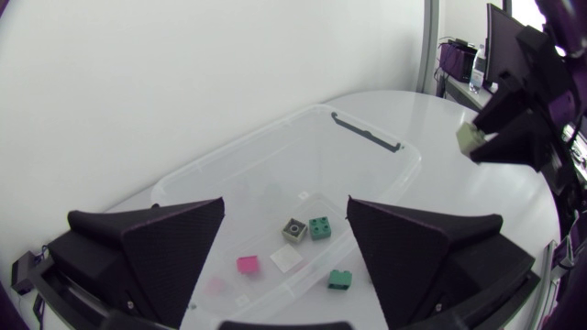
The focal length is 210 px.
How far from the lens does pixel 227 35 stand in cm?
43.3

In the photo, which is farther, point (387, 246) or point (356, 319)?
point (356, 319)

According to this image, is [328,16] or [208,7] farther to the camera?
[328,16]

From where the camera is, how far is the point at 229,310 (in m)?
0.234

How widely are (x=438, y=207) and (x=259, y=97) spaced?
1.733ft

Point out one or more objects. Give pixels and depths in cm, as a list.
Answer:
- grey brick (293, 228): 32.4 cm
- pink brick (248, 264): 28.3 cm
- green brick (320, 227): 31.7 cm

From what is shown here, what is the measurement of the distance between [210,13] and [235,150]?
13.73 inches

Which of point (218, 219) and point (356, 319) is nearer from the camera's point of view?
point (218, 219)

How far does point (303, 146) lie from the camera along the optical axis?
1.101 ft

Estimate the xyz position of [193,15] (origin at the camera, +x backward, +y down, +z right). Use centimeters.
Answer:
(-35.9, -29.8, -20.1)

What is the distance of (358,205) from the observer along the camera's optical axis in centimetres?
9.0

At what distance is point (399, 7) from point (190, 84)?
1.059m

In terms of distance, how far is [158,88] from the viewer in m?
0.391

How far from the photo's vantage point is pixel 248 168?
28.5 cm

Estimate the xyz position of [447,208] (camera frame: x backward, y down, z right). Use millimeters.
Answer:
(-318, 121, 333)

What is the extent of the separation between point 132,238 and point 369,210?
0.085 meters

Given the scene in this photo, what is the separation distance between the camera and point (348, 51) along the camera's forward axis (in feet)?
2.302

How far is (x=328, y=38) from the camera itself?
0.619 m
